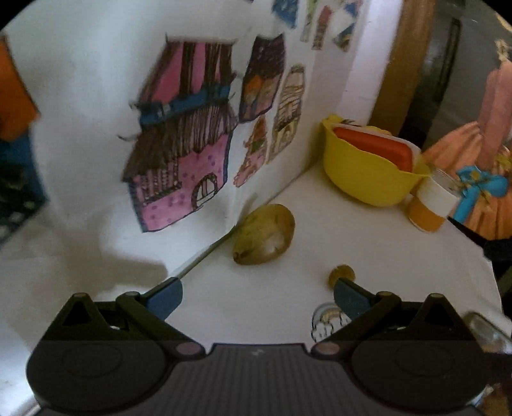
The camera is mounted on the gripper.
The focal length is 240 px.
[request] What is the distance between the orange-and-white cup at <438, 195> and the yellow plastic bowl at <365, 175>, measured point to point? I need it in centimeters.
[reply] 14.5 centimeters.
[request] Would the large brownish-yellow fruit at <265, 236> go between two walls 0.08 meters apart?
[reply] Yes.
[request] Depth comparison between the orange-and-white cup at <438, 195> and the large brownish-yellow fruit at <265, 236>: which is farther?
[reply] The orange-and-white cup.
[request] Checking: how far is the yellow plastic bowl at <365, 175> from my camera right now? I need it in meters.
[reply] 0.315 meters.
